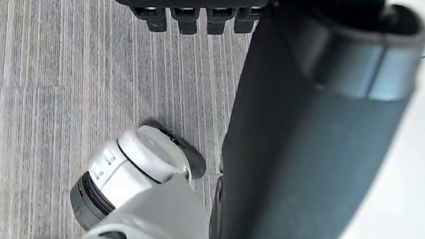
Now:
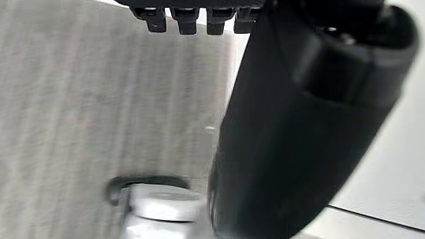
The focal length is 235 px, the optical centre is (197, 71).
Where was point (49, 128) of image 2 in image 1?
[157, 59]
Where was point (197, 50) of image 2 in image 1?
out of view
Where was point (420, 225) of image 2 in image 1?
out of view
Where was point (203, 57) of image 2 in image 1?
out of view
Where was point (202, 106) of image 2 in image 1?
hidden
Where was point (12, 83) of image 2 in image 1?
[118, 24]
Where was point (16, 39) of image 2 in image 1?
out of view
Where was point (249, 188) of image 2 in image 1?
on the gripper
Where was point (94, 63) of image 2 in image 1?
out of view
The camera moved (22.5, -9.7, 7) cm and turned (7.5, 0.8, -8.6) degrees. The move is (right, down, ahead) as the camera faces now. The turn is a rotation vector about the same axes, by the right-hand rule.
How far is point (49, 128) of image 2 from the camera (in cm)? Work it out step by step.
Match in image 1: (157, 59)
Lens distortion: small
Without the rotation = (157, 59) rotated by (-7.5, -0.8, 8.6) degrees = (154, 84)
Parallax in x = 154 - 49 = 105 px
Pixels from centre = 154 - 197 = -43 px
Depth = (focal length * move right - pixels from centre * move ahead) / parallax = (235 * 22.5 - (-43) * 7) / 105 = (5287.5 - (-301)) / 105 = 5588.5 / 105 = 53.2 cm
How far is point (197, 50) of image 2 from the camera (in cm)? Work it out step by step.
Match in image 1: out of view, so can't triangulate
Estimated depth ~ 67.5 cm
